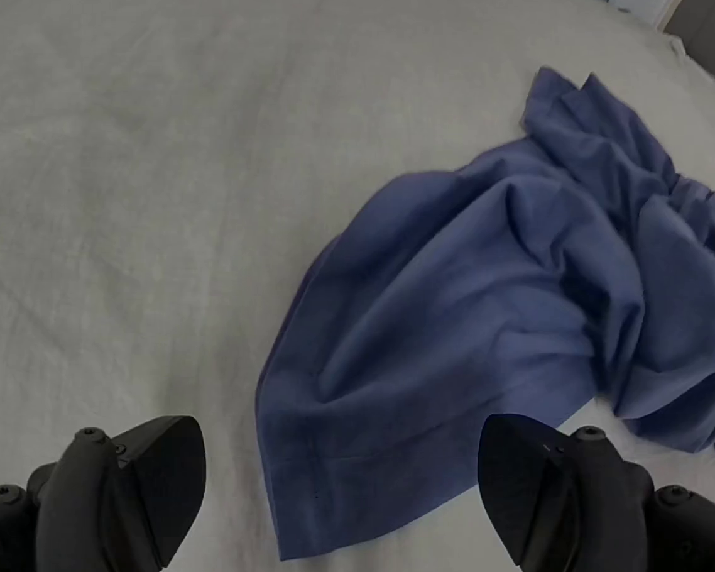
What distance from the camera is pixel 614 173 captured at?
0.191 metres

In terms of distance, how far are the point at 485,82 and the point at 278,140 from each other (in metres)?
0.185

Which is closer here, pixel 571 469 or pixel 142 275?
pixel 571 469

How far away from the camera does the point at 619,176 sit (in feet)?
0.620

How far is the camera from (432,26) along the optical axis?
278mm

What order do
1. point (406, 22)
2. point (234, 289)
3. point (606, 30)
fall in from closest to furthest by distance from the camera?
point (234, 289), point (406, 22), point (606, 30)

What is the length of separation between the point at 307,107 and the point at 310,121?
0.046 ft

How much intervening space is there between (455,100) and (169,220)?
0.208 meters

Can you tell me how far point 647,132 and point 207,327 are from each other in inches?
13.18

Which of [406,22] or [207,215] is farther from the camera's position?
[406,22]

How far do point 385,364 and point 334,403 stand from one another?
2.6cm

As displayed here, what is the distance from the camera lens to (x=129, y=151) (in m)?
0.169

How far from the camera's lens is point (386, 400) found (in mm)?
137

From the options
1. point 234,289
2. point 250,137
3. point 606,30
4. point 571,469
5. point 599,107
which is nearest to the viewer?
point 571,469

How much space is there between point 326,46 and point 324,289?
0.678 ft

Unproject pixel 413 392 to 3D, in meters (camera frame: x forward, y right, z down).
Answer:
(0.142, 0.023, 0.044)

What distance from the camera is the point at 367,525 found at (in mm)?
121

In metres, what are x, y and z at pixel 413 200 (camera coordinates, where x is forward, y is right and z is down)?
(0.157, 0.025, -0.039)

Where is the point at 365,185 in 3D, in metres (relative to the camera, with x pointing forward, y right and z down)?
(0.184, 0.005, -0.053)

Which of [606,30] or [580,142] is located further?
[606,30]

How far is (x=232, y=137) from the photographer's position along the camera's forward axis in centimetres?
18.3

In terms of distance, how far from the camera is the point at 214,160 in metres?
0.175

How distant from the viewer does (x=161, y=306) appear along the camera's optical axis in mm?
140
